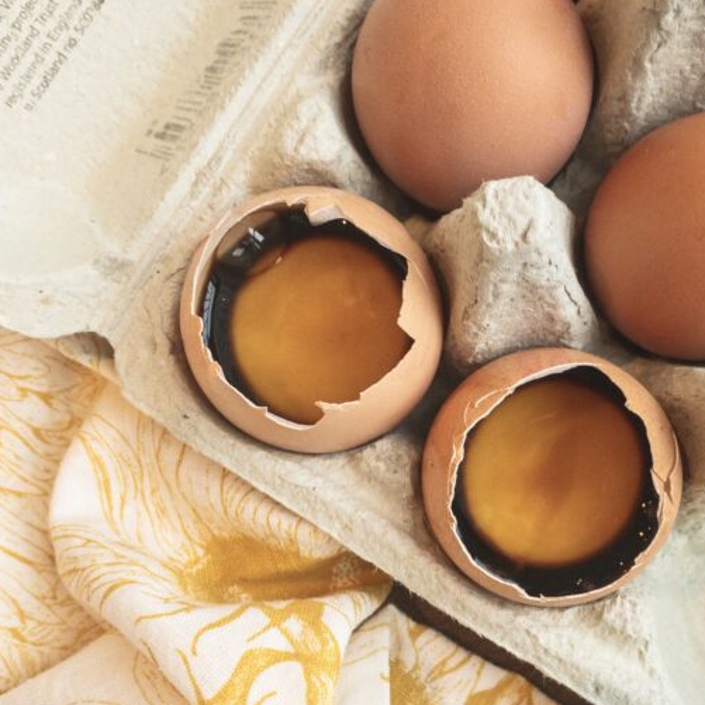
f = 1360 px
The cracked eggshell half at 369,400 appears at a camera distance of 0.224 m.
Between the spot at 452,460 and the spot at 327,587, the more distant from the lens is the spot at 327,587.
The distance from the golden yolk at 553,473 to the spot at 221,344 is 0.061 m.
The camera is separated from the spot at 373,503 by 0.240 m.
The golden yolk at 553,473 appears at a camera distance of 0.233 m.
